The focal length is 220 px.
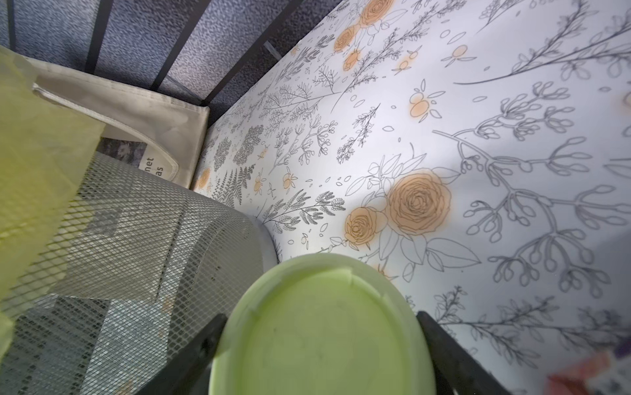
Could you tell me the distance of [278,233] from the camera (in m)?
0.224

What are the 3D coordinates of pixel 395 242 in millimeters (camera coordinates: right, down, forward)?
(50, 26, 142)

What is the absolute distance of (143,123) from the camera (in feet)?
1.333

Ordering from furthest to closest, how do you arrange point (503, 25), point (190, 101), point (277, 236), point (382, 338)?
point (190, 101), point (277, 236), point (503, 25), point (382, 338)

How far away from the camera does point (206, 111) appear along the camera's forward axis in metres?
0.461

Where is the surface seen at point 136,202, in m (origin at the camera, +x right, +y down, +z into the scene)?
(-0.121, 0.002, 0.146)

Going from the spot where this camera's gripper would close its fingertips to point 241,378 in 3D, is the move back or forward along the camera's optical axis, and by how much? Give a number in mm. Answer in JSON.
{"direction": "back", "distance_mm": 18}

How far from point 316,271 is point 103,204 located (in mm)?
137

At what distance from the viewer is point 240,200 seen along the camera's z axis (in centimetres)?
29.7

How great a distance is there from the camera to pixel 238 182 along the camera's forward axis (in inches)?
12.46

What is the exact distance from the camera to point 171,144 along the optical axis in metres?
0.421

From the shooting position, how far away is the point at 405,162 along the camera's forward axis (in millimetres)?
155

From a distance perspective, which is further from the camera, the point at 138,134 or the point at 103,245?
the point at 138,134

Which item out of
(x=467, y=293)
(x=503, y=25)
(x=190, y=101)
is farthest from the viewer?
(x=190, y=101)

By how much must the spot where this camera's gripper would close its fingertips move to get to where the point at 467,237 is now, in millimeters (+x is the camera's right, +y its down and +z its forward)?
(79, -32, 23)

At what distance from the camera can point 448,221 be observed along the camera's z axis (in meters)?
0.126

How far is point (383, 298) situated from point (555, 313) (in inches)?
2.91

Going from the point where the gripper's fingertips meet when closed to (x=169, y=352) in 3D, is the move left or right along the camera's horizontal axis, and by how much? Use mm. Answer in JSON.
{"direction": "left", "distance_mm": 90}

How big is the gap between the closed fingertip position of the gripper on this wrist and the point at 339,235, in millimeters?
83

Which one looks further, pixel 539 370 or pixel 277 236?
pixel 277 236

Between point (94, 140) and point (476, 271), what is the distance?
229mm

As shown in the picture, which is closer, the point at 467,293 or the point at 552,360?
the point at 552,360

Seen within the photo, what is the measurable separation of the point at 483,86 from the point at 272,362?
177 mm

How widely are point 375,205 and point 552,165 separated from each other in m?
0.091

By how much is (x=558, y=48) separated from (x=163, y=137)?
0.521 meters

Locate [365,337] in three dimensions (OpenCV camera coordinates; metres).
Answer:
(0.017, 0.046, 0.080)

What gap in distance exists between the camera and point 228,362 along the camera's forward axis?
0.255ft
